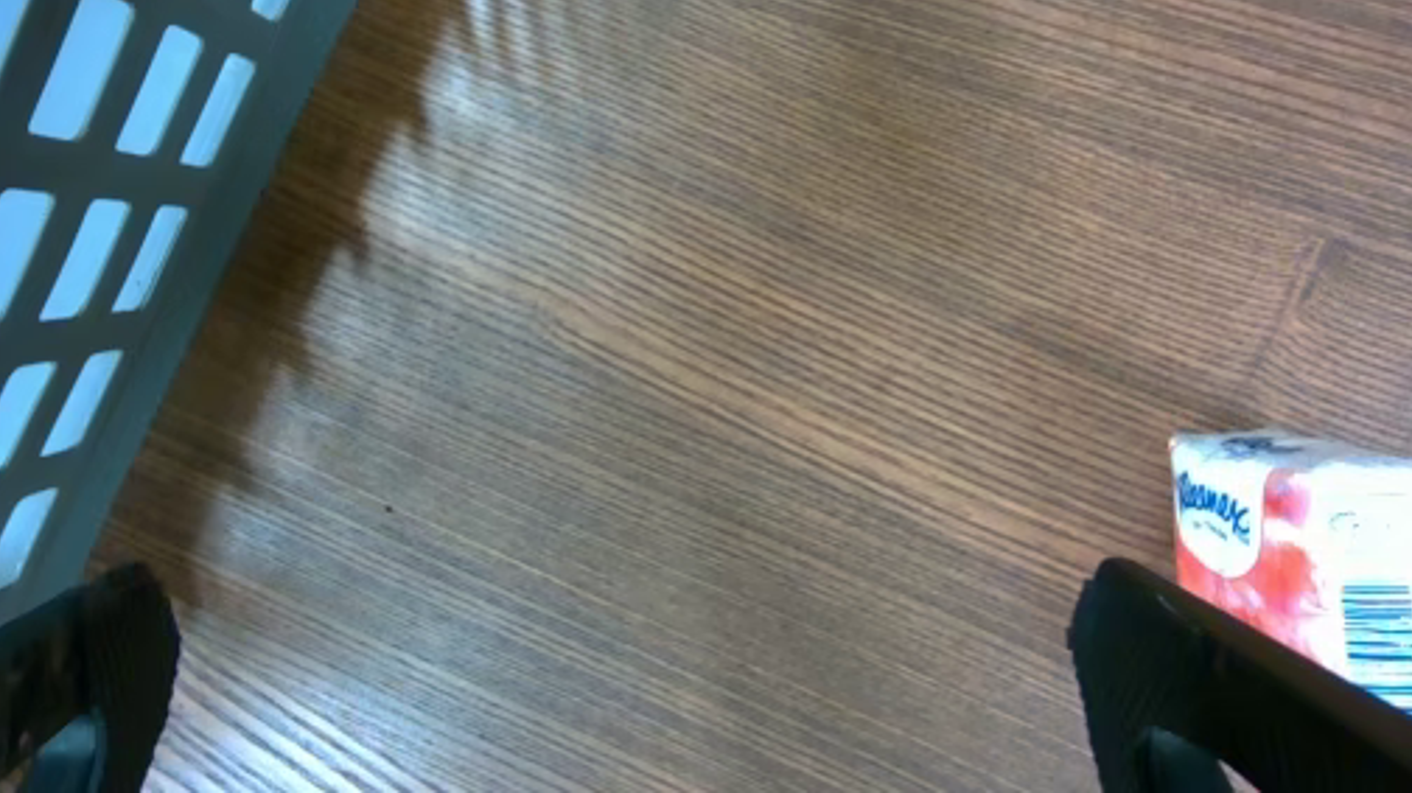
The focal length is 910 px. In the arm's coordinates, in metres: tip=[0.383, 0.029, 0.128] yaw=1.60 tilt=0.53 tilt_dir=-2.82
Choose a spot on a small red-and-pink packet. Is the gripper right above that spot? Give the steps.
Small red-and-pink packet: pixel (1320, 525)
Where the gripper would land: (718, 452)
Gap right in the image: about 0.113 m
Gap up in the image: about -0.003 m
Image right, in the arm's axes = (cos(yaw), sin(yaw)) = (cos(1.60), sin(1.60)) = (-0.029, 1.000)
Image up, in the arm's axes = (-sin(yaw), cos(yaw)) = (-1.000, -0.029)
Move = gap right * image right + gap up * image up = 0.113 * (-0.029, 1.000) + (-0.003) * (-1.000, -0.029) = (0.000, 0.113) m
Goal = tip + move = (0.383, 0.029) + (0.000, 0.113) = (0.383, 0.142) m
Length of the move = sqrt(0.000^2 + 0.113^2) = 0.113 m
Lined up (within 0.02 m)? 0.113 >= 0.02, so no
